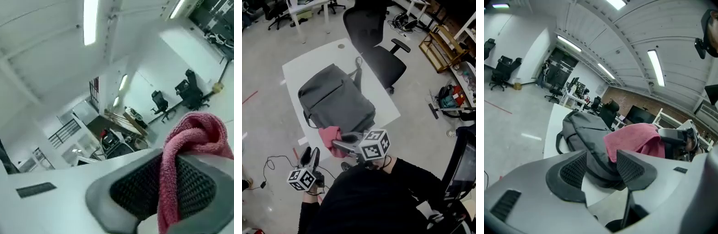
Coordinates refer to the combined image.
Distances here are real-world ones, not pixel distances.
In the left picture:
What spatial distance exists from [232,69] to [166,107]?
268.6 cm

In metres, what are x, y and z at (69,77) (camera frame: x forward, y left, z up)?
(3.262, 1.267, 0.952)

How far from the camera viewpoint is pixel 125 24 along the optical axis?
2.586 metres

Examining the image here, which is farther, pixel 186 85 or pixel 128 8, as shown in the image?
pixel 186 85

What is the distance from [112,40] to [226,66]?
4130 millimetres

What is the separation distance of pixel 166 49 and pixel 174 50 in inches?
11.60

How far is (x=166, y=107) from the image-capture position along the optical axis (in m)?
4.238

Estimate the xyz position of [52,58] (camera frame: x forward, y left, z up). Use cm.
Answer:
(231.6, 132.6, 104.6)

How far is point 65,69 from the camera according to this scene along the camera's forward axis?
2851 mm

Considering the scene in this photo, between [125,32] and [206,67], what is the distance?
265.6 centimetres

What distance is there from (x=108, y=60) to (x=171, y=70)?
1.960m

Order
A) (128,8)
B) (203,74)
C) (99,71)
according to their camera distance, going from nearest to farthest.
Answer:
(128,8)
(203,74)
(99,71)

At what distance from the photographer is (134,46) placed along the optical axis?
3.838 m

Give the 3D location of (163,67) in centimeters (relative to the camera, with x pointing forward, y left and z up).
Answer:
(353.8, -141.8, 158.4)

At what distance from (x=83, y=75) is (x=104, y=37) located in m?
1.185

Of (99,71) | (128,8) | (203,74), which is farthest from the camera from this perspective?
(99,71)

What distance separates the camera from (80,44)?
8.062ft

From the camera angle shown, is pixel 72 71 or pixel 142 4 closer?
pixel 142 4

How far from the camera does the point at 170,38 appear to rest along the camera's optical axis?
2.955 m

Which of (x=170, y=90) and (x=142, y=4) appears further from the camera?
(x=170, y=90)

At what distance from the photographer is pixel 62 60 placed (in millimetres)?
2548

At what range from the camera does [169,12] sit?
2.716m

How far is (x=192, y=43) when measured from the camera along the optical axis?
3078 mm
